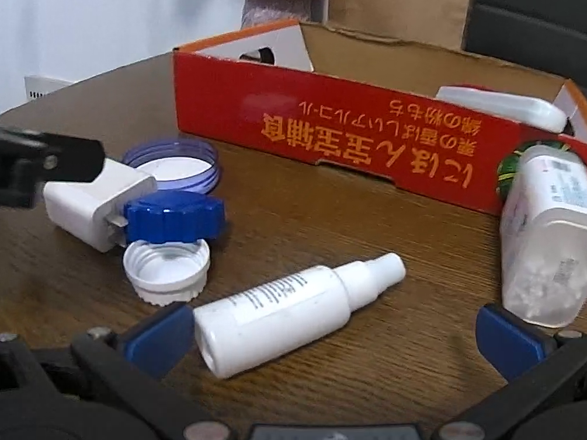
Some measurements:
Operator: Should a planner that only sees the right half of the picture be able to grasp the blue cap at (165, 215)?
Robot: no
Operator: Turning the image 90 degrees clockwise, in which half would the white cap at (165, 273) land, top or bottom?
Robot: top
